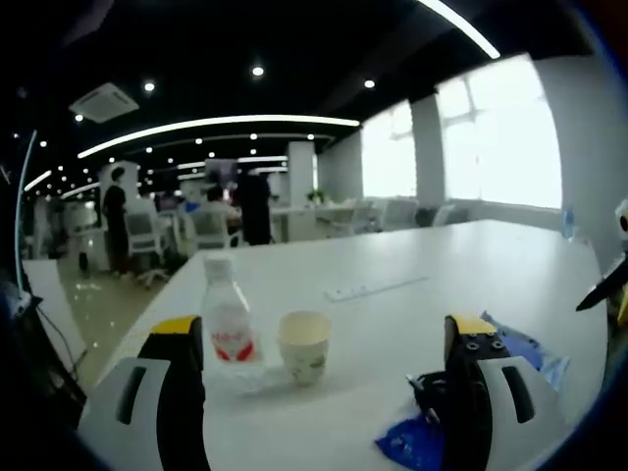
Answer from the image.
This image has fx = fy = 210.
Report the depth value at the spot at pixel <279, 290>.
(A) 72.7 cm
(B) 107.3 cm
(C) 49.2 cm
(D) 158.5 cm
(C)
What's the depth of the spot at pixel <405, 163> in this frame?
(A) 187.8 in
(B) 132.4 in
(B)
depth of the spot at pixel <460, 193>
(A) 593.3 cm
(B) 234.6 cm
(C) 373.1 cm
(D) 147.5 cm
(B)
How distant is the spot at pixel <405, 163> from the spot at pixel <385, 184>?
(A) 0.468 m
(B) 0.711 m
(B)
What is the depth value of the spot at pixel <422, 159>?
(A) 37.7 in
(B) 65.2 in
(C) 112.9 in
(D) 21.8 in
(C)
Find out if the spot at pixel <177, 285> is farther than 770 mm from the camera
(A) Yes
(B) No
(B)
